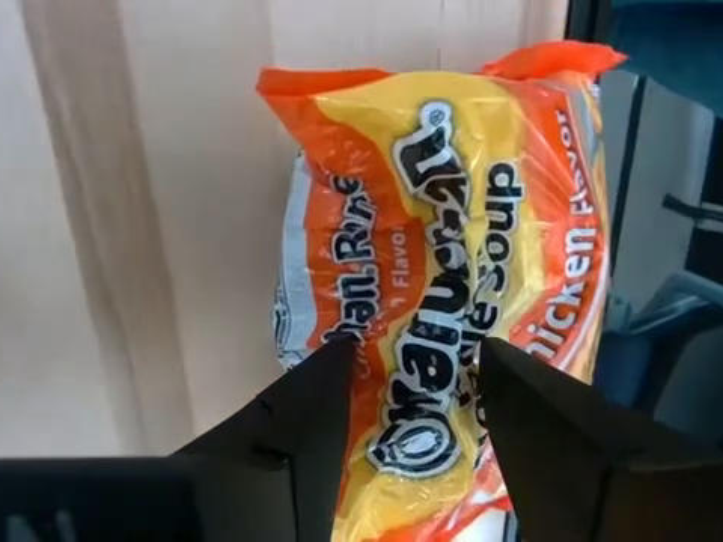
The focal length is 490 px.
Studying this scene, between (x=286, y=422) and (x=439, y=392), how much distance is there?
38 millimetres

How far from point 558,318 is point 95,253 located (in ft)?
0.315

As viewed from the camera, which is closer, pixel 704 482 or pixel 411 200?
pixel 704 482

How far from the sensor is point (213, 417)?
0.397 ft

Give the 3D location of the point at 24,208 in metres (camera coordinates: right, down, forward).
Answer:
(-0.059, -0.011, 0.086)

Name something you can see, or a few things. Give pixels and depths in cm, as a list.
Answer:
- orange packet (440, 256): 9.4 cm

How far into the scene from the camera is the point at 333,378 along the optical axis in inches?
3.31

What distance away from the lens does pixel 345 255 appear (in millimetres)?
98

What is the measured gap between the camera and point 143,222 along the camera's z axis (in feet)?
0.323

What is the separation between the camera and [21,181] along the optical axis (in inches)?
3.34

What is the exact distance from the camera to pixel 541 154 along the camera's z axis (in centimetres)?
9.9

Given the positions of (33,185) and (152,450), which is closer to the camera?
(33,185)

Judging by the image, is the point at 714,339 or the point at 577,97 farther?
the point at 714,339

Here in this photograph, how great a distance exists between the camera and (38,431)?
0.322 ft

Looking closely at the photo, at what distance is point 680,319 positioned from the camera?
1.035m

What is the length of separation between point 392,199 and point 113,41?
57mm

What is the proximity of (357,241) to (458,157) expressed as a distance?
2.5 centimetres

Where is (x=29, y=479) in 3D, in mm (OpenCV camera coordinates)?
(-24, 15, 35)
